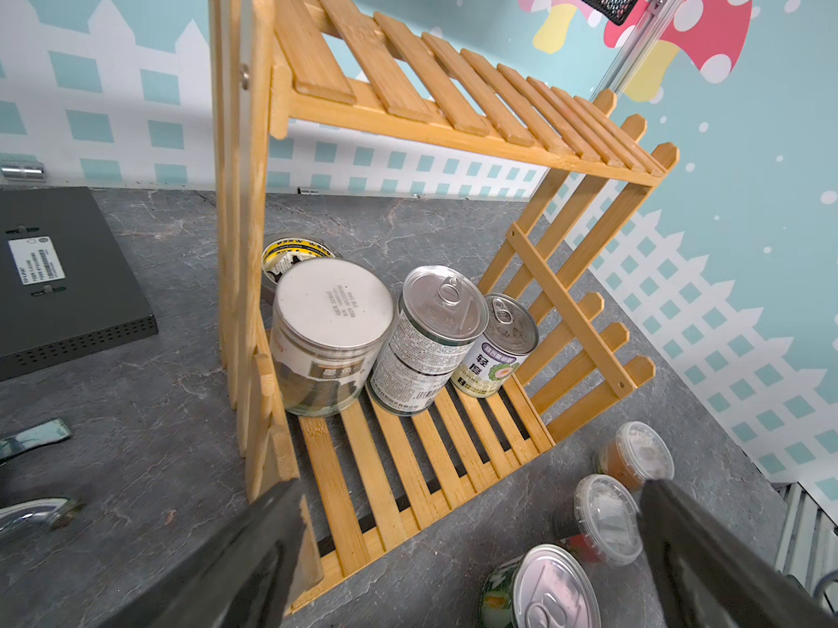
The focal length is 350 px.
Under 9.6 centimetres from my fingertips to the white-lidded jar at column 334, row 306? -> No
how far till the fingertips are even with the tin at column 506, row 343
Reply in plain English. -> 23.1 centimetres ahead.
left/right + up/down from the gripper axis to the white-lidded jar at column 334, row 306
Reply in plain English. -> Go 9.7 centimetres left and 2.9 centimetres down.
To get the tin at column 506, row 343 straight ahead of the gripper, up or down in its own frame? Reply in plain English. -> It's down.
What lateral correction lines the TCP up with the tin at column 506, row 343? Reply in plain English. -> Roughly 3.9 centimetres right for the tin at column 506, row 343.
